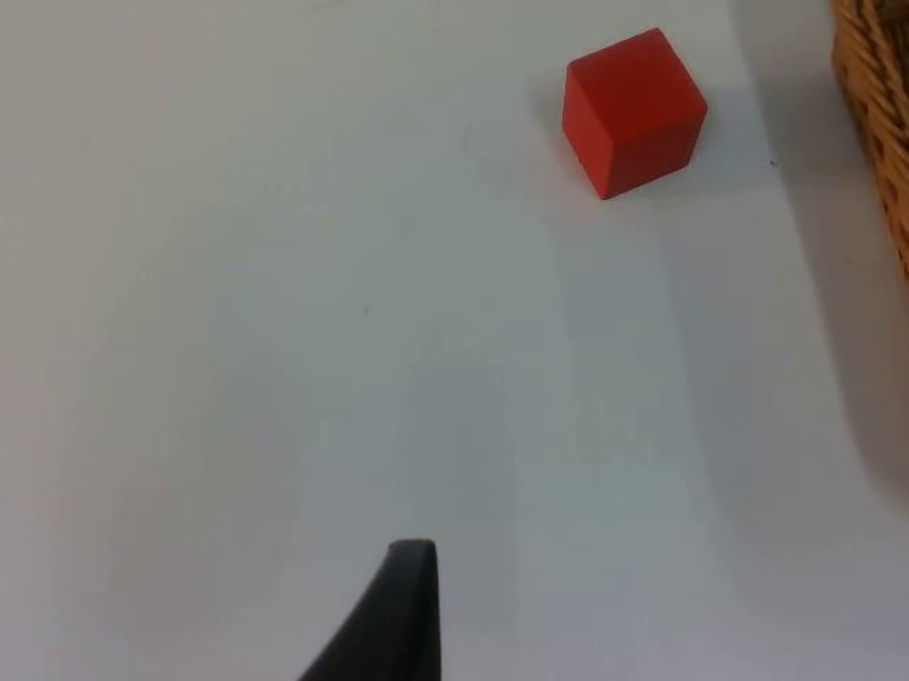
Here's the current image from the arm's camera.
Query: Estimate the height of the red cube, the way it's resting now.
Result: 0.048 metres.
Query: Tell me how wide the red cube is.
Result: 0.063 metres.
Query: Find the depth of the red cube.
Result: 0.391 metres.
